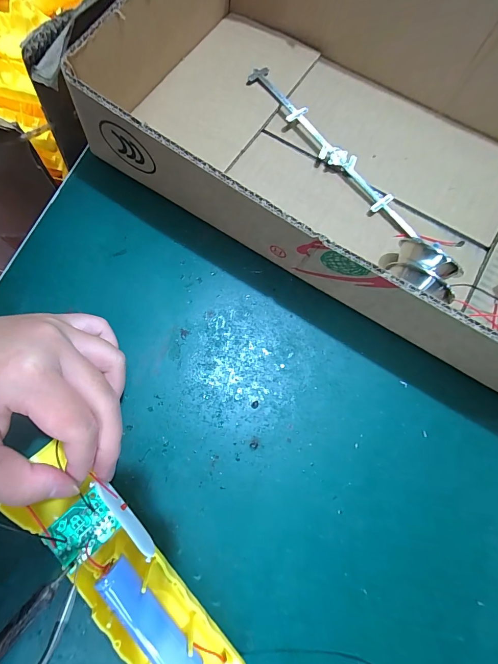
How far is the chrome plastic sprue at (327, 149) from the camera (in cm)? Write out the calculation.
Endpoints: (253, 70), (416, 240)
True span ≈ 19.5 cm
Span in pixels = √((416 − 253)² + (240 − 70)²) = 236 px
Focal length ≈ 310 px
Depth = focal length × true span / span in pixels = 310 × 19.5 / 236 = 25.6 cm
